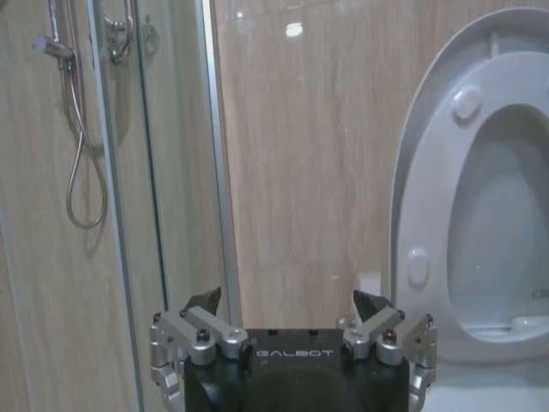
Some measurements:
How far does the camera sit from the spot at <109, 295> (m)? 0.970 meters.
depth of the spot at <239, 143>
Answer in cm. 91.9 centimeters.
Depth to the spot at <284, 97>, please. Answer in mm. 885 millimeters.
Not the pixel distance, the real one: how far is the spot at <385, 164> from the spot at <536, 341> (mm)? 472 millimeters.
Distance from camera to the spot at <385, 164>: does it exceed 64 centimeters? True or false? True.
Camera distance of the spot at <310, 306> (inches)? 35.6 inches.
